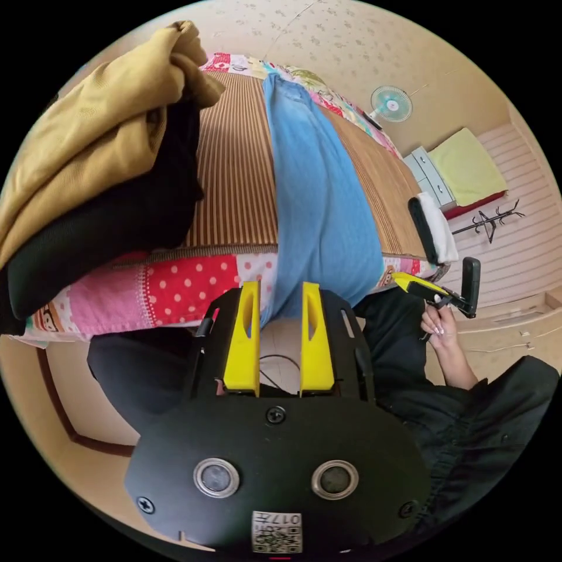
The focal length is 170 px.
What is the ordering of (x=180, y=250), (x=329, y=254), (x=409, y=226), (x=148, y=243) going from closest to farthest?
(x=148, y=243)
(x=180, y=250)
(x=329, y=254)
(x=409, y=226)

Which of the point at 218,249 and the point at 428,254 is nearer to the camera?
the point at 218,249

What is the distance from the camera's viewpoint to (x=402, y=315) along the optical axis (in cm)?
43.6

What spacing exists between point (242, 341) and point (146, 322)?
6.39 inches

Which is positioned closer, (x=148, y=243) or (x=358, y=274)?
(x=148, y=243)

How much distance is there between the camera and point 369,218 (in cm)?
33.0

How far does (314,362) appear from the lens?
7.0 centimetres

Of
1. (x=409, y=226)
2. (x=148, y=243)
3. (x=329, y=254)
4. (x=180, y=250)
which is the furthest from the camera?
(x=409, y=226)

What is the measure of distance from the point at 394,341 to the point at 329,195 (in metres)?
0.422

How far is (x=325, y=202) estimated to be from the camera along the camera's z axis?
0.914 feet

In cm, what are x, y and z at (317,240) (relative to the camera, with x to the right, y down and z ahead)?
(5.4, -7.0, 24.6)

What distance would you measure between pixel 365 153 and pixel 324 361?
2.613 feet

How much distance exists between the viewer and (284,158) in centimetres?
25.5

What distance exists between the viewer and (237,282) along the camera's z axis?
0.643ft

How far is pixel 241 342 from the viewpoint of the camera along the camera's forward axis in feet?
0.252

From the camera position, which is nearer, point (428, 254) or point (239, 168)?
point (239, 168)

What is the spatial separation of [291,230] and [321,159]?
0.770 ft

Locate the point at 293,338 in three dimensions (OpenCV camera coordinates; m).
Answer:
(0.058, 0.289, 0.904)

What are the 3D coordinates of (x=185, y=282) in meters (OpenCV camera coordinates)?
(-0.110, -0.005, 0.169)

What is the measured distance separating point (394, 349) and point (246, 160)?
56.2cm

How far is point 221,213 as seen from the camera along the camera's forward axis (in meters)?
0.193

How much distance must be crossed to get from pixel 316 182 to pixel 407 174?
1114 mm

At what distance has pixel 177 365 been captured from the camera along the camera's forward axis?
172 mm
